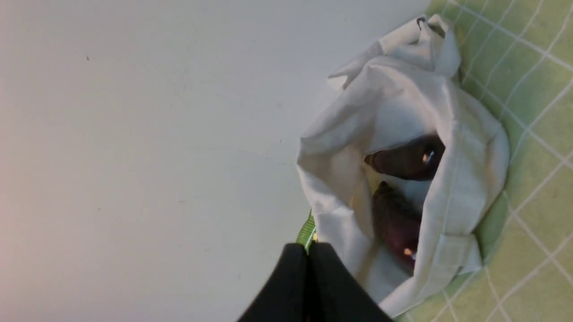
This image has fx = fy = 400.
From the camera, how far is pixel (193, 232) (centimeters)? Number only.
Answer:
66.5
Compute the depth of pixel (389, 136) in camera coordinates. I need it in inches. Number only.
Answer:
17.2
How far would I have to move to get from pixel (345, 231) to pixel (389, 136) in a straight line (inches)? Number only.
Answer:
4.7
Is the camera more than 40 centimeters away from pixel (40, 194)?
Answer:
yes
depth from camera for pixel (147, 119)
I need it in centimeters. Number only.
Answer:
54.4
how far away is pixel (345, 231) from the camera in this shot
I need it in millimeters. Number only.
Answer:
395
